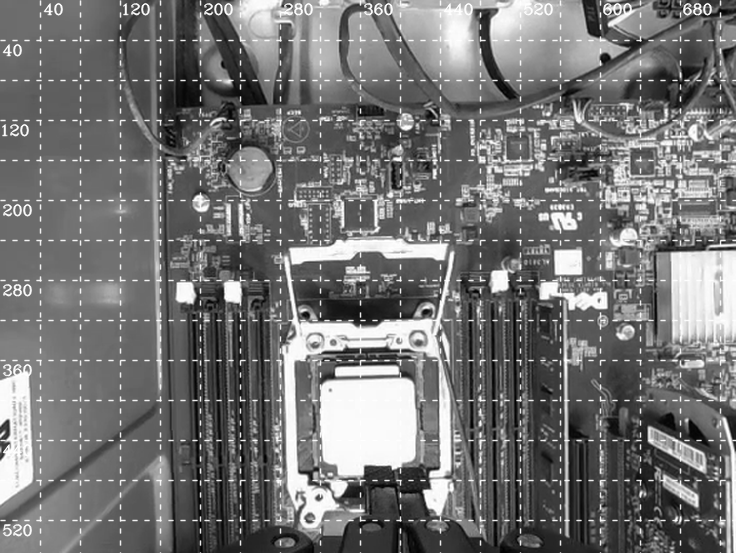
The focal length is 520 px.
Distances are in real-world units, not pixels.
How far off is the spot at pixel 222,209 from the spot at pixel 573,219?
Approx. 16.2 cm
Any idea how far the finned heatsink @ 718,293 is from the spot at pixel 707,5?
Approx. 12.0 cm
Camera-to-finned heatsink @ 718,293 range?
Approx. 23.5 cm
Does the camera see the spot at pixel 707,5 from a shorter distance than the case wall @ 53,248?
No
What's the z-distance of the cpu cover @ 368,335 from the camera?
Approx. 23.3 cm
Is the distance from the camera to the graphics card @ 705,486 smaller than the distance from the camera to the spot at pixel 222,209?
Yes
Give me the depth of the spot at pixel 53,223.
Approx. 14.9 cm
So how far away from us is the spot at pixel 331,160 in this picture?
Approx. 23.8 cm
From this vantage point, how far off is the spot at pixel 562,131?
Approx. 24.1 cm
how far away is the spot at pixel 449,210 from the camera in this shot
Approx. 24.0 cm
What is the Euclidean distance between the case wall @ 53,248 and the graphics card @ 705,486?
Approx. 22.7 cm
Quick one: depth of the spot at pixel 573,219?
Approx. 24.2 cm
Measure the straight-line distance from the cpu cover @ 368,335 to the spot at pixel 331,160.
Approx. 8.1 cm
